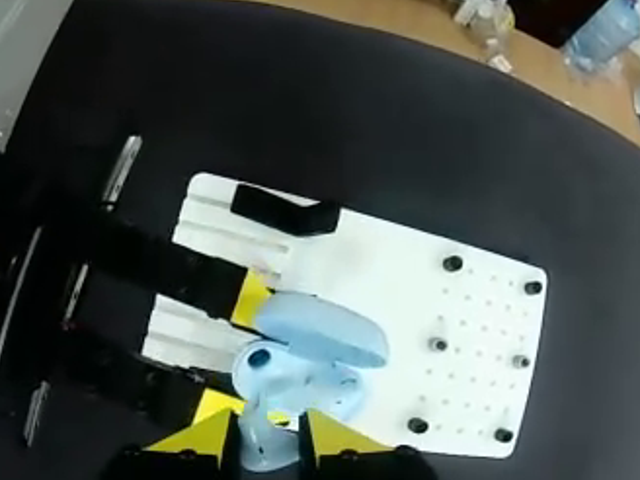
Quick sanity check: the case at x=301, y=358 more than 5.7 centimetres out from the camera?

yes

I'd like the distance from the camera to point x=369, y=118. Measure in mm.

In camera coordinates, point x=369, y=118 has a depth of 322 millimetres.

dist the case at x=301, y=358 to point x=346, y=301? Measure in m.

The actual distance between the case at x=301, y=358 and point x=346, y=301 is close to 0.146 metres.

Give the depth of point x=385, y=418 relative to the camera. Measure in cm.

The estimated depth of point x=385, y=418 from the camera is 27.1 centimetres.

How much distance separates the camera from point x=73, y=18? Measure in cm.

Point x=73, y=18 lies at roughly 30.2 centimetres from the camera.

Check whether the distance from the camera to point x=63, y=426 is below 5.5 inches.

no

